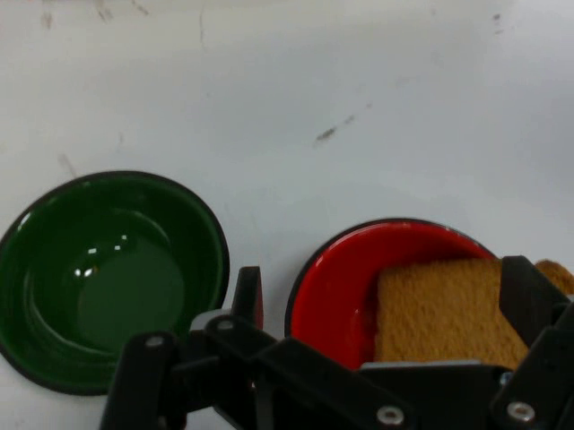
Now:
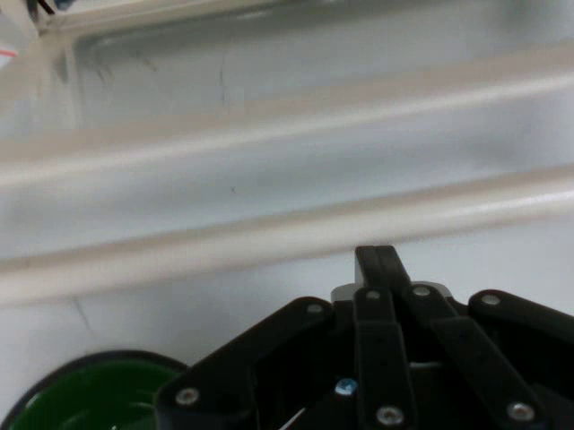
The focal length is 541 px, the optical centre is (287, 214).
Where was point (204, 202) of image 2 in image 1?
[185, 103]
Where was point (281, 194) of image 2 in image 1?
[247, 99]
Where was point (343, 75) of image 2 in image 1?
[296, 24]
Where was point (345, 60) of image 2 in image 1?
[298, 15]
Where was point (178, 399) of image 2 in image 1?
on the gripper
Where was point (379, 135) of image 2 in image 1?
[324, 62]
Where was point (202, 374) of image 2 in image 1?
on the gripper
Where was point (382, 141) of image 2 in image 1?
[326, 66]
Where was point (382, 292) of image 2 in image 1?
on the gripper
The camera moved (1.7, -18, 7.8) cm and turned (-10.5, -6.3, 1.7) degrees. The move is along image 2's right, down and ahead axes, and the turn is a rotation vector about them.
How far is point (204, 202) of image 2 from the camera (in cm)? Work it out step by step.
Match in image 1: (185, 103)
Lens distortion: small
Corrected for the turn = (185, 103) rotated by (10.5, 6.3, -1.7) degrees = (237, -1)
Shift in y = -1 - 202 = -203 px
Pixels from centre = -1 - 214 = -215 px
Depth = (focal length * move down - pixels from centre * move ahead) / shift = (541 * (-18) - (-215) * 7.8) / (-203) = (-9738 - (-1677)) / (-203) = -8061 / (-203) = 39.7 cm
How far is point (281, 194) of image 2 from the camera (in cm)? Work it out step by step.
Match in image 1: (247, 99)
Lens distortion: small
Corrected for the turn = (247, 99) rotated by (10.5, 6.3, -1.7) degrees = (301, -9)
Shift in y = -9 - 194 = -203 px
Pixels from centre = -9 - 214 = -223 px
Depth = (focal length * move down - pixels from centre * move ahead) / shift = (541 * (-18) - (-223) * 7.8) / (-203) = (-9738 - (-1739.4)) / (-203) = -7998.6 / (-203) = 39.4 cm
